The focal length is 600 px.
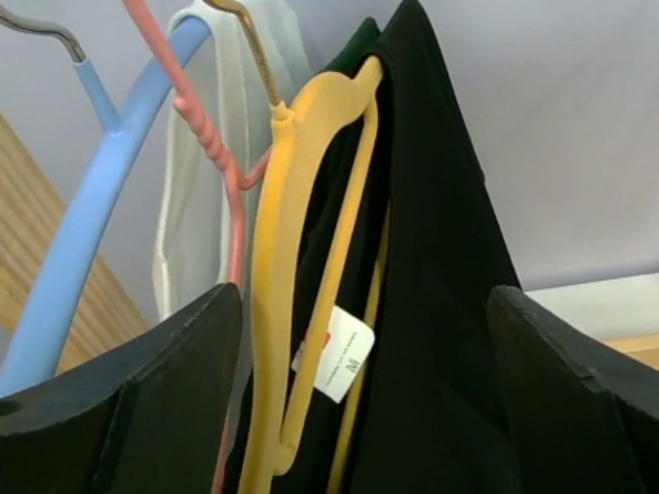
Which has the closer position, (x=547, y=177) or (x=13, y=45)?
(x=13, y=45)

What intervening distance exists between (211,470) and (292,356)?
0.275 feet

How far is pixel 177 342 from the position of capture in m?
0.105

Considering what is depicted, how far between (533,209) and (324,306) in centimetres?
41.8

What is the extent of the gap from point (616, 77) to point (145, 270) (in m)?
0.461

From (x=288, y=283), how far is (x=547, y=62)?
1.145 feet

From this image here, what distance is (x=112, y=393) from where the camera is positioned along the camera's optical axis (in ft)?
0.268

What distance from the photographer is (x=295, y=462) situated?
219 millimetres

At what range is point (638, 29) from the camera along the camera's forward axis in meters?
0.411

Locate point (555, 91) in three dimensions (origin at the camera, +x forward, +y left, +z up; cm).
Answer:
(45.2, -17.7, 12.2)

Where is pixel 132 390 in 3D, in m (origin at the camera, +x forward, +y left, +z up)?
(0.085, 0.027, -0.020)

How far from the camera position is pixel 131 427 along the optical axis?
8.2 centimetres

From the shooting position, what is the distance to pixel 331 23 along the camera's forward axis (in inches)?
15.52

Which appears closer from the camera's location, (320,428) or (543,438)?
(543,438)

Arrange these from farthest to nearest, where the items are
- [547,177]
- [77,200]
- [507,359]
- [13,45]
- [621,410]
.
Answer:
[547,177]
[13,45]
[77,200]
[507,359]
[621,410]

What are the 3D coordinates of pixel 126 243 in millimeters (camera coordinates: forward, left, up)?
(572, 187, 4)

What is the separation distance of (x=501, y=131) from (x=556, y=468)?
424mm

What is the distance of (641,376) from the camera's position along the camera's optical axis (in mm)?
87

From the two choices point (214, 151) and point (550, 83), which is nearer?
point (214, 151)

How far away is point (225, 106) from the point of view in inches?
8.96

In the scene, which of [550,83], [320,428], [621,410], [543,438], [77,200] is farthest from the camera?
[550,83]

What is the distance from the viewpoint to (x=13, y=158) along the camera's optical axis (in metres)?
0.200

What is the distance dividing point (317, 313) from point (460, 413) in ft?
0.741
